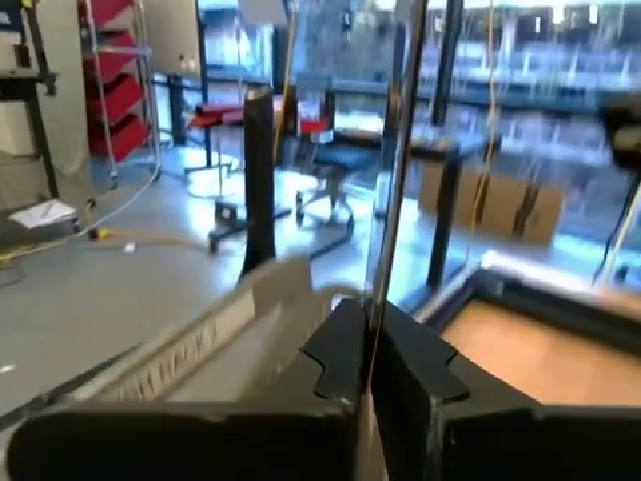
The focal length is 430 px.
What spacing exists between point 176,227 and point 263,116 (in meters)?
1.302

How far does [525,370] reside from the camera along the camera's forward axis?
0.442m

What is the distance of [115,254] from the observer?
2.491m

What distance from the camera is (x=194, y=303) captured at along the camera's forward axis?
205.6cm

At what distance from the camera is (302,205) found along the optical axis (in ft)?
10.437

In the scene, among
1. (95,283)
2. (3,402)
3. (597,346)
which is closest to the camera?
(597,346)

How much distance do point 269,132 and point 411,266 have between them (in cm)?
117.5

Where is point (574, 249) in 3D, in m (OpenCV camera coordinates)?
(1.680, 0.058, 2.874)

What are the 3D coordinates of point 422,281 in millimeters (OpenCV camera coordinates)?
(566, 227, 2418)

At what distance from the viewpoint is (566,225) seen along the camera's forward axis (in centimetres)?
297.3

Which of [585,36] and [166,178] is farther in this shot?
[166,178]

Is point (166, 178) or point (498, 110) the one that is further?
point (166, 178)

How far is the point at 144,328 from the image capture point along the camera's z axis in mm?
1862

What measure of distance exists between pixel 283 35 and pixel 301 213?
1516 mm

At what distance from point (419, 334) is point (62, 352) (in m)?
1.959

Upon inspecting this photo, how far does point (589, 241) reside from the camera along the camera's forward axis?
2928 millimetres

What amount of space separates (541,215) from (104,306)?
8.707 ft

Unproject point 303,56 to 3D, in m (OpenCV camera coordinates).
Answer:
(-0.138, -1.495, 3.529)

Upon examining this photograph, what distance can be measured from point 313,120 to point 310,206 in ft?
4.029

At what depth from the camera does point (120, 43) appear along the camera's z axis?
3423 millimetres

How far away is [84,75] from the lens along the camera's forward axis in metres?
3.288

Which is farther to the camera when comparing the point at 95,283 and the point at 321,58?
the point at 321,58

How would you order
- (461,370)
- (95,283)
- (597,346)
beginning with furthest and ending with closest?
(95,283) > (597,346) > (461,370)
